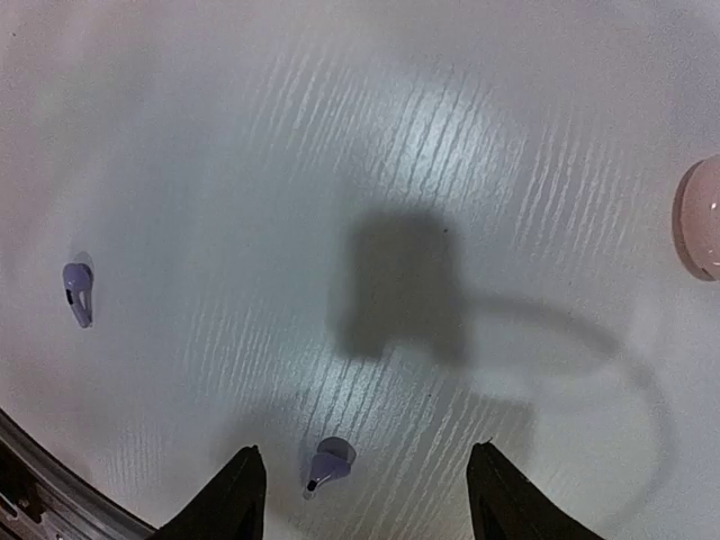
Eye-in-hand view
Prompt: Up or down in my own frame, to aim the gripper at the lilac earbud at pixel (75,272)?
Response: up

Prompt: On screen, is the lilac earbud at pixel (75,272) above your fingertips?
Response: yes

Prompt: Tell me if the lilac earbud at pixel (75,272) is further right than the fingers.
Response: no

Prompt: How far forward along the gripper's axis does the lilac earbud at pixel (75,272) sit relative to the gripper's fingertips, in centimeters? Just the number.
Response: 7.2

